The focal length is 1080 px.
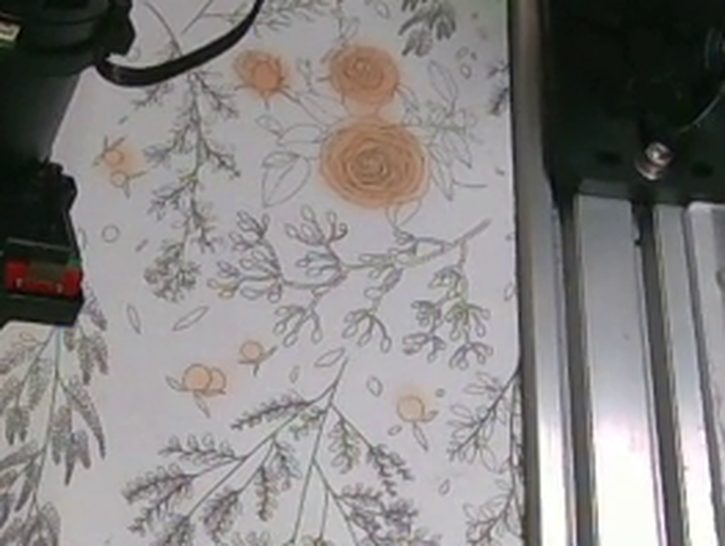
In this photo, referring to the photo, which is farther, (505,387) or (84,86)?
(84,86)

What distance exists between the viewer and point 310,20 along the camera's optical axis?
0.427 metres

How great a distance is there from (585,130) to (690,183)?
4.3 cm

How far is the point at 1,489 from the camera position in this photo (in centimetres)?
31.2

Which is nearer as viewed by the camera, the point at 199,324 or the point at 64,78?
the point at 64,78

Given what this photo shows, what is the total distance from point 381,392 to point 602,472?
75 mm

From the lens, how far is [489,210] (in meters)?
0.395

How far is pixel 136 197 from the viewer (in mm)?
373

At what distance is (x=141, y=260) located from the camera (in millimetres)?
360

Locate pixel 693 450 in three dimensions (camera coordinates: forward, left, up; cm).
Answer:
(36.0, -10.8, -5.9)

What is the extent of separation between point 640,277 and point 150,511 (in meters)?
0.192

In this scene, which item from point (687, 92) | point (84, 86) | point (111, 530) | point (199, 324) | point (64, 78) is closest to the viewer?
point (64, 78)

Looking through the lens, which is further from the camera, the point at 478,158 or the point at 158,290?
the point at 478,158

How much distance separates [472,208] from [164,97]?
120mm

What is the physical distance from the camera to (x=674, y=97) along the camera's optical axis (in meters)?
0.419

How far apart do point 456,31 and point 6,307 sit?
243 millimetres

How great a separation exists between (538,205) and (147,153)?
0.467ft

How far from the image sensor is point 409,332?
0.364m

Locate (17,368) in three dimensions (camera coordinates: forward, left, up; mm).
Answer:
(333, 110, -30)

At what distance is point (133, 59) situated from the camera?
40.3 cm

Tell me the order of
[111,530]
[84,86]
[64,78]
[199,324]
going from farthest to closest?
1. [84,86]
2. [199,324]
3. [111,530]
4. [64,78]

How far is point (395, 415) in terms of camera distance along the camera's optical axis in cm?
34.7

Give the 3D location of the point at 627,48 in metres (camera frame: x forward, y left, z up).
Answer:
(0.425, -0.099, 0.084)
